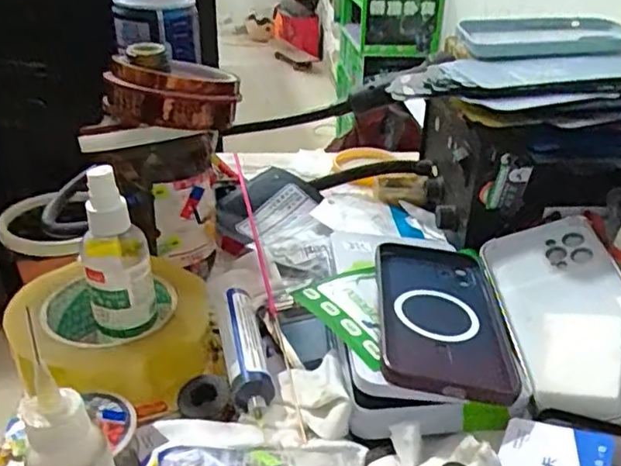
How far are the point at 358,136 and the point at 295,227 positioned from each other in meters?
0.39

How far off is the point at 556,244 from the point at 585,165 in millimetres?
62

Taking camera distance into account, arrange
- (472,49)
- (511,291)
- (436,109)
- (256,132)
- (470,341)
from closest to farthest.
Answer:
(470,341), (511,291), (472,49), (436,109), (256,132)

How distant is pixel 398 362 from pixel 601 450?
0.11 m

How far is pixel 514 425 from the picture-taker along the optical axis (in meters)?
0.32

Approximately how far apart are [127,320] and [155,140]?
12.1 cm

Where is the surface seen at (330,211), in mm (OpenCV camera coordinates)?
(19, -20, 566)

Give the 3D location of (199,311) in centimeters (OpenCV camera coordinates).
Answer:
(-7.5, 5.3, 42.1)

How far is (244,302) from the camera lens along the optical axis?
42.1 cm

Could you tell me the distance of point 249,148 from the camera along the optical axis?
720mm

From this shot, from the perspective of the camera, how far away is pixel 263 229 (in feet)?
1.78

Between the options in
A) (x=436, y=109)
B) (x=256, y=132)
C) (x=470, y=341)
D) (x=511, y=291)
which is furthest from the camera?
(x=256, y=132)

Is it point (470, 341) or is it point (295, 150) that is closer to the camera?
point (470, 341)

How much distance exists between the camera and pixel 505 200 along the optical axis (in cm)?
46.4

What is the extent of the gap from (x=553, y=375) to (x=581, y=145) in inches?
6.54

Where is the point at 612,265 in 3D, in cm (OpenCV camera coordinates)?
(20.4, 2.2, 40.3)

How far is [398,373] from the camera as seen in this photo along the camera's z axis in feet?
1.03

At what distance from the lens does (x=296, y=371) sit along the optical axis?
385 mm

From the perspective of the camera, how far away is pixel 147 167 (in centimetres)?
42.7

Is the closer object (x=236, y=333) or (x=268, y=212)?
(x=236, y=333)

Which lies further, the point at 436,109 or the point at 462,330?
the point at 436,109

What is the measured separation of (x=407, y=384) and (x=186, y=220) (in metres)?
0.22

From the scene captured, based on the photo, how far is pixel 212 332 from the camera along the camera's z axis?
432mm
